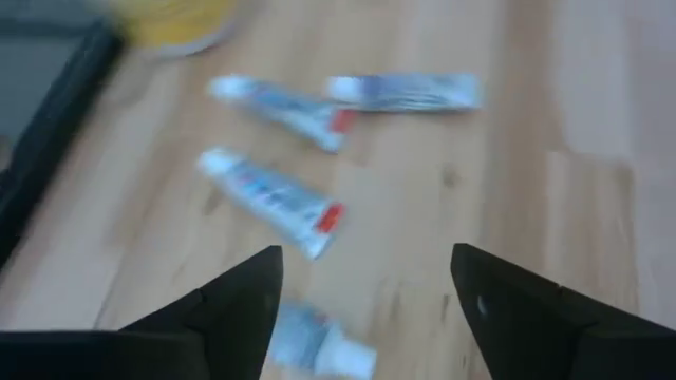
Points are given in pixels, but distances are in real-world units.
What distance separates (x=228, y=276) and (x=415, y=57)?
231 mm

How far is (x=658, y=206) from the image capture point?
0.191m

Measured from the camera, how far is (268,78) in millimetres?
274

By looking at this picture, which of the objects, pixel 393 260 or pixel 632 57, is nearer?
pixel 393 260

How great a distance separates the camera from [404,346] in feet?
0.609

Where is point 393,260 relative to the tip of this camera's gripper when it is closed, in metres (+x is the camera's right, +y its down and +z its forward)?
(0.022, 0.021, 0.094)

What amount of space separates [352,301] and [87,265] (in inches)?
7.44

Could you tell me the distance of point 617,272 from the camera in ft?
0.596

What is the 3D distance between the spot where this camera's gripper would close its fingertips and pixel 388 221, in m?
0.106

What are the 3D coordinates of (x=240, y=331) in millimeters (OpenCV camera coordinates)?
(-21, 29, 71)

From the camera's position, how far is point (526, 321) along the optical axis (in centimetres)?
7.1

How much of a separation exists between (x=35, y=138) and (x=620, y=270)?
0.420m

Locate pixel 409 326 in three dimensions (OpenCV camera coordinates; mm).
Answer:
(38, 74, 189)

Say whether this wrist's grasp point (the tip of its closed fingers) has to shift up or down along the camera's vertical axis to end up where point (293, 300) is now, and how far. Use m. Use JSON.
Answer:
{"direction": "down", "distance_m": 0.045}

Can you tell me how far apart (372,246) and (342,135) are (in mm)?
81

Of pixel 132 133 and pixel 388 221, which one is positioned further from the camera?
pixel 132 133

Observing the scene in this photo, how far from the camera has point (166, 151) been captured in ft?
0.866

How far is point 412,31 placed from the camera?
10.53 inches

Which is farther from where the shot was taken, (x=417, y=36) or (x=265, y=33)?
(x=265, y=33)

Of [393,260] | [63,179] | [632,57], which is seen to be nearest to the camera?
[393,260]

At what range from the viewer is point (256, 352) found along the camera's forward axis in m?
0.082

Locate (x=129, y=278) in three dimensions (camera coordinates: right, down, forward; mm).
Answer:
(-142, 57, 229)

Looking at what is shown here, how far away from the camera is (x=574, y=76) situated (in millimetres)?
229

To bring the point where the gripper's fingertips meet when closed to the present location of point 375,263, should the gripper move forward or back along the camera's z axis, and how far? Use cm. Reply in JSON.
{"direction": "forward", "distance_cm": 9.6}

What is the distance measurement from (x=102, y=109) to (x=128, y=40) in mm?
76

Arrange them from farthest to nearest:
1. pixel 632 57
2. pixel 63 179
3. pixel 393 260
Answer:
1. pixel 63 179
2. pixel 632 57
3. pixel 393 260

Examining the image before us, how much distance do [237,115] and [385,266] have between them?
16.1cm
